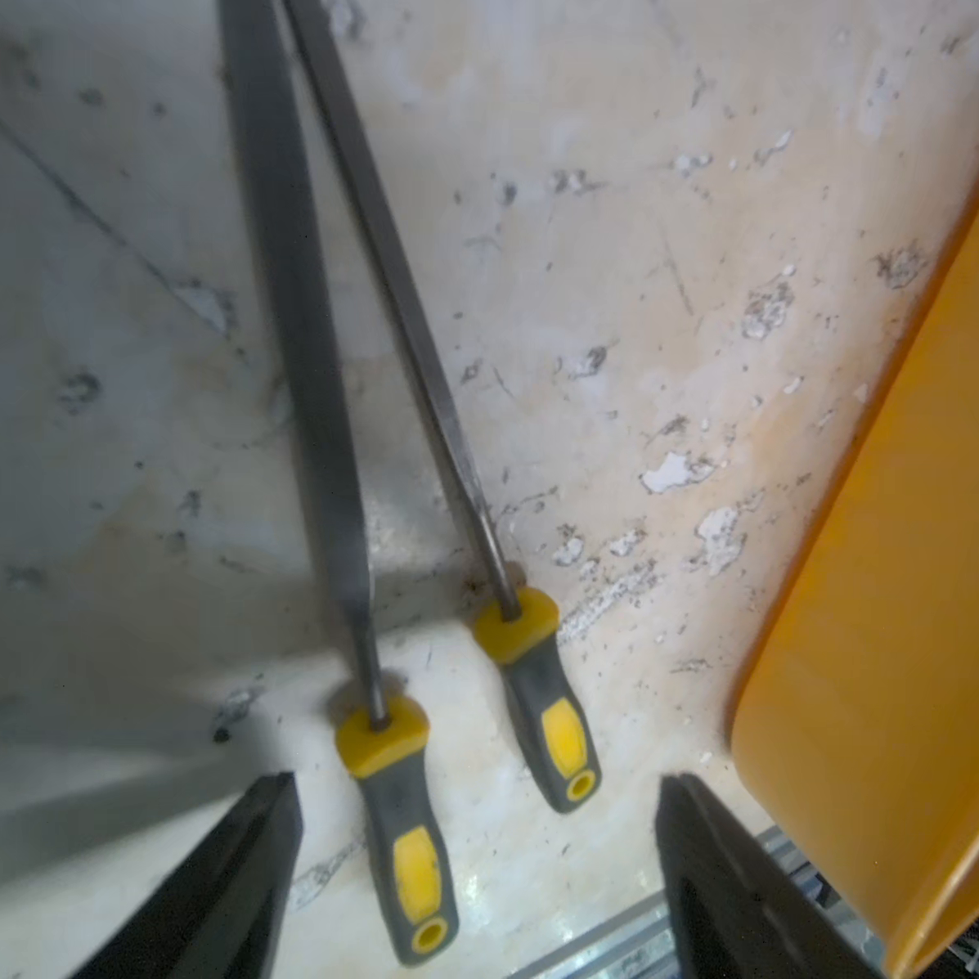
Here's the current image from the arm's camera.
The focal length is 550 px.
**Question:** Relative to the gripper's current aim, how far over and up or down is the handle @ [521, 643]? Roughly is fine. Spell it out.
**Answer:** seven millimetres right / fourteen millimetres up

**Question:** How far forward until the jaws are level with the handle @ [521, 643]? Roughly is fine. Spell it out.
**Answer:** twenty-one millimetres

